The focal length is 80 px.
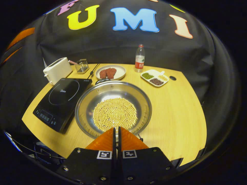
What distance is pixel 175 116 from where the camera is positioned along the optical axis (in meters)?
0.298

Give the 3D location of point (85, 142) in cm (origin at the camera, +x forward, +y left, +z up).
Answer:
(22.1, 13.0, -20.5)

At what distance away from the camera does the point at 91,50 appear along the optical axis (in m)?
0.603

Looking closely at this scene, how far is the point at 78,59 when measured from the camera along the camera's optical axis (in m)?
0.662

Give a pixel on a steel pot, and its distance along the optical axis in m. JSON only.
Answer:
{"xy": [113, 108], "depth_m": 0.327}

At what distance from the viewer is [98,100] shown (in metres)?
0.344

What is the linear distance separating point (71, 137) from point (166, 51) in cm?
85.2

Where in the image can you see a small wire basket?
(81,65)

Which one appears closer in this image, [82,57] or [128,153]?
[128,153]

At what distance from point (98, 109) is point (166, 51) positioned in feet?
2.206

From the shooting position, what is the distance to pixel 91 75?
574 mm

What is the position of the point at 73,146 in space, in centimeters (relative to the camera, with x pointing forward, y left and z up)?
(19.8, 18.1, -23.1)

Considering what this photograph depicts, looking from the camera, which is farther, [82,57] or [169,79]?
[82,57]

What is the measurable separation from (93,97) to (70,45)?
2.179 ft

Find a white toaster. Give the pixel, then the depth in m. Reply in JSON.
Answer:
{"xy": [56, 70], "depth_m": 0.431}

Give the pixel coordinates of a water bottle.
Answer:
(140, 58)

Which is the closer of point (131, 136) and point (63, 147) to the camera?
point (131, 136)

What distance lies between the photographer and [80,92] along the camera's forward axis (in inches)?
13.97

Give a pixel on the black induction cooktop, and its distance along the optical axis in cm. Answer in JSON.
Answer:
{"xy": [63, 100], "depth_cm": 30.6}

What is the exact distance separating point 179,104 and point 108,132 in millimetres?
388

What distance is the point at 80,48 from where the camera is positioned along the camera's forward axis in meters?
0.568

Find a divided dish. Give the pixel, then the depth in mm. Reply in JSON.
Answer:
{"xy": [154, 77], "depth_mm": 503}

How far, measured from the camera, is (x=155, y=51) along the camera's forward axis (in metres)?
0.553
